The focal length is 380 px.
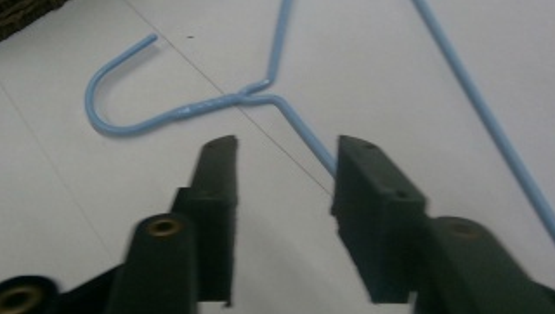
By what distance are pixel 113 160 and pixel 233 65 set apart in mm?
83

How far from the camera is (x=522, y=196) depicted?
0.559ft

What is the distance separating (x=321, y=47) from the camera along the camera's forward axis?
21.3 centimetres

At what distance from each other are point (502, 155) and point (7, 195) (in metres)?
0.238

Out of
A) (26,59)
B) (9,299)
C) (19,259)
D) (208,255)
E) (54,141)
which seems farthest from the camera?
(26,59)

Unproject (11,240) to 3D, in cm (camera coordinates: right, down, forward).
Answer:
(-12.5, 3.9, 16.9)

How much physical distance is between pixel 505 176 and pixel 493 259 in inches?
5.04

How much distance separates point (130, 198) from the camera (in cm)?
17.6

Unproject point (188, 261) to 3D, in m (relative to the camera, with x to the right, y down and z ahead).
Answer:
(-0.015, 0.017, 0.062)

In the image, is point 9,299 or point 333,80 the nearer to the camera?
point 9,299

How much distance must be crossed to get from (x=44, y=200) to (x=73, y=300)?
14.0 cm

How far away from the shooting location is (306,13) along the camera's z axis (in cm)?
22.5

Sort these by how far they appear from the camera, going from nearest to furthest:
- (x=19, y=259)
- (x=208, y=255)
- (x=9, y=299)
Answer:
(x=9, y=299) → (x=208, y=255) → (x=19, y=259)

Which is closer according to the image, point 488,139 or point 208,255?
point 208,255

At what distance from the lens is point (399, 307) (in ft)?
0.499

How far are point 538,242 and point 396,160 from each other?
0.064 metres

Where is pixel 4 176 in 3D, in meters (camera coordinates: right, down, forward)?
(-0.140, 0.010, 0.184)

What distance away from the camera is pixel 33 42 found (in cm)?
22.4

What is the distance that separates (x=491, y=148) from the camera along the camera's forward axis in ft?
0.595

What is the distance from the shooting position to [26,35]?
227 mm

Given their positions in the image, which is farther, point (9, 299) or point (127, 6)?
point (127, 6)

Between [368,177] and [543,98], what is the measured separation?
16.0cm

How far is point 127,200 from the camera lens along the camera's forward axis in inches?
6.92
